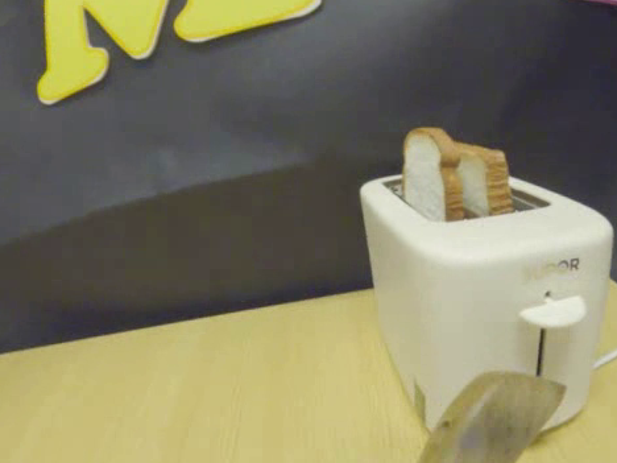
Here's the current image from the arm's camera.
[request] Tell me: the point at [497, 202] or the point at [604, 162], which is nearer the camera?
[reply] the point at [497, 202]
[request] Tell me if the white toaster at pixel [489, 298] is beyond 4 in from the camera. Yes or no?
[reply] yes
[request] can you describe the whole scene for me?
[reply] a white toaster with two slices of bread sticking out of the top sits on the right side of a light wood-look table. behind it is a dark backdrop with parts of big yellow letters at the top. a brownish, flat-ended object pokes in from the bottom edge, in front of the toaster.
[request] For this image, determine the depth of the wooden table at pixel [146, 418]. Measure in inches.
[reply] about 13.4 in
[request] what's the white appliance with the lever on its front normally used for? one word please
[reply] toasting
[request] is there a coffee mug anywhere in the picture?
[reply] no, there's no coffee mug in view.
